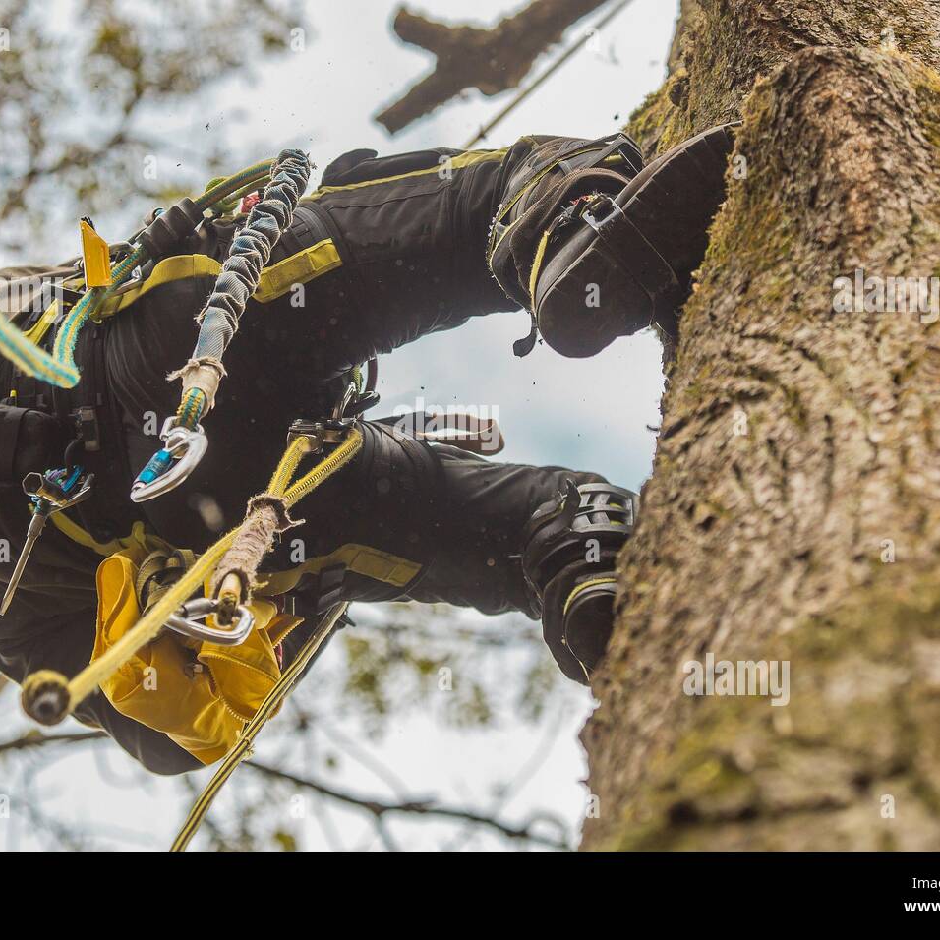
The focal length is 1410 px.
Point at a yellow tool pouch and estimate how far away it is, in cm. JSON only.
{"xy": [183, 668], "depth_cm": 167.9}
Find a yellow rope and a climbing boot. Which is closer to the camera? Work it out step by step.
Yellow rope: pixel (174, 596), depth ~ 125.2 cm
Climbing boot: pixel (616, 245), depth ~ 151.4 cm
Comparison: 125.2 < 151.4
Answer: yellow rope
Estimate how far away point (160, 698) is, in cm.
164.1
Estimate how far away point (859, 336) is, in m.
1.150
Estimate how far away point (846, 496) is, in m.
1.037
